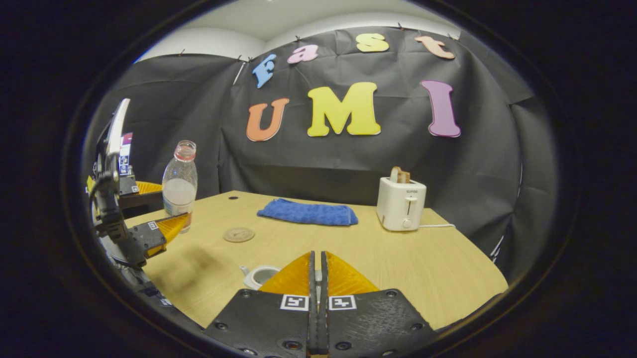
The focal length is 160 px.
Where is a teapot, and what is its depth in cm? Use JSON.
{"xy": [259, 275], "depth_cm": 19.2}
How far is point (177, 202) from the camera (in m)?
0.181
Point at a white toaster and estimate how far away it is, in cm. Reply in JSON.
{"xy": [400, 204], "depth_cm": 43.8}
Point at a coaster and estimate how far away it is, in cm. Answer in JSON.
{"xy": [238, 234], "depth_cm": 41.8}
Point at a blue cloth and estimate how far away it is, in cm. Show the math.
Location: (309, 212)
Edges: (264, 208), (357, 218)
Apparent span = √((357 − 264)² + (218 − 208)²) = 94 px
Physical span ≈ 35.3 cm
Depth = focal length × physical span / apparent span = 160 × 35.3 / 94 = 60.1 cm
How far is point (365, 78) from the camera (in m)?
0.611
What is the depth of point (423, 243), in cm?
36.7
